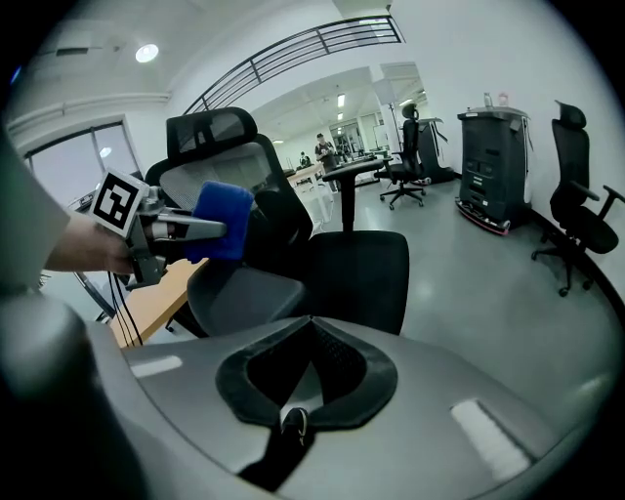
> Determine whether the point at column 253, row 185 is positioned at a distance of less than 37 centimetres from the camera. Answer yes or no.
no
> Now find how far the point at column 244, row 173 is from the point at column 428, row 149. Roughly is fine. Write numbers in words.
two hundred sixty-nine centimetres
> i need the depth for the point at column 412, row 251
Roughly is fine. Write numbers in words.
one hundred twelve centimetres
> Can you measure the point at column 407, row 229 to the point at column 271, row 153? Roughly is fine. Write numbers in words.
one hundred forty-one centimetres
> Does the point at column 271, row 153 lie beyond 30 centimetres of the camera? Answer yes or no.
yes
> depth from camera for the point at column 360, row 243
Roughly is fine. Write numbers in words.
fifty-nine centimetres
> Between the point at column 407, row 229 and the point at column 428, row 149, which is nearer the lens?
the point at column 407, row 229
